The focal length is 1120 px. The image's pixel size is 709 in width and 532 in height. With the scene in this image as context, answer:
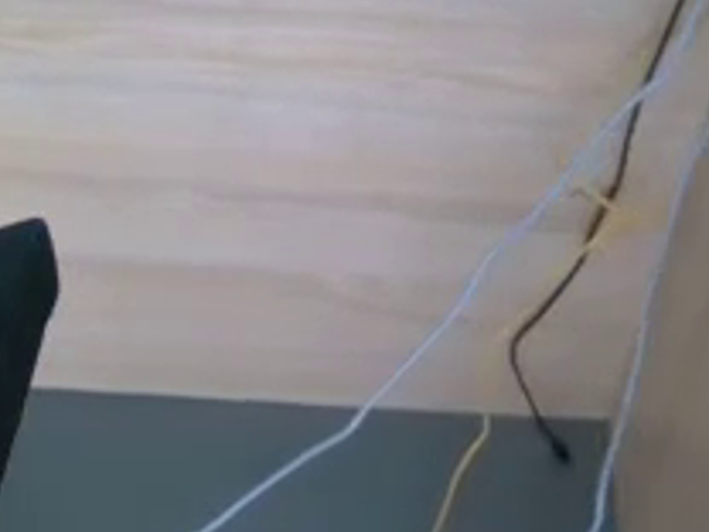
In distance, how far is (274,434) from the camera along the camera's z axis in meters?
1.30

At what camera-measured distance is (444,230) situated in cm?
114.0

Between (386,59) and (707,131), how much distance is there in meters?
0.29

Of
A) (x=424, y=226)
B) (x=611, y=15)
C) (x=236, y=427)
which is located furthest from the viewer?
(x=236, y=427)

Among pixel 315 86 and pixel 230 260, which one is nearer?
pixel 315 86

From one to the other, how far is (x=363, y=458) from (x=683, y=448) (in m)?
0.38

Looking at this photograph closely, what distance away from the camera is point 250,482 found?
1.25m

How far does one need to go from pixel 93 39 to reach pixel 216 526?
1.695 ft

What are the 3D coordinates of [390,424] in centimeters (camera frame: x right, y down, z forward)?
(3.8, 18.3, 130.5)

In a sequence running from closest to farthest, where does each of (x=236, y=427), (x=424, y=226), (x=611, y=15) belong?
1. (x=611, y=15)
2. (x=424, y=226)
3. (x=236, y=427)

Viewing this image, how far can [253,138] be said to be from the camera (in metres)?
1.07

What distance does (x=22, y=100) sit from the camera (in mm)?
1059

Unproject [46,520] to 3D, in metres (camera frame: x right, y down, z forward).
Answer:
(-0.322, 0.269, 1.224)

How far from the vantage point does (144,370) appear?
4.281 feet

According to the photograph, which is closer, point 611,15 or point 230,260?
point 611,15

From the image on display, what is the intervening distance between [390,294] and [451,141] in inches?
8.13

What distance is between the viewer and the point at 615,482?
1.25 m

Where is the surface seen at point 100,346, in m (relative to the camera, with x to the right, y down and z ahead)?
(-0.278, 0.093, 1.285)

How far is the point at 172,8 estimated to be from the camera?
0.99 meters

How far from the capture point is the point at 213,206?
1134mm

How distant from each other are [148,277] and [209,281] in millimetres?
62

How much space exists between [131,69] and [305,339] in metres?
0.36

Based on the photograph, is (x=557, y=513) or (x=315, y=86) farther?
(x=557, y=513)
